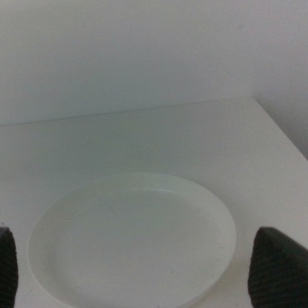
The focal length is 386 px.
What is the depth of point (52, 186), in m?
0.47
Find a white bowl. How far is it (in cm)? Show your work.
Position in the image: (132, 237)
Endpoints: (30, 240), (236, 240)
Span in the image = 236 − 30 = 206 px
True span ≈ 18.2 cm
Depth = focal length × true span ÷ span in the image = 386 × 18.2 ÷ 206 = 34.1 cm
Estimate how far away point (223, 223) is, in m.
0.35
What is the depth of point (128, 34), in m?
0.58
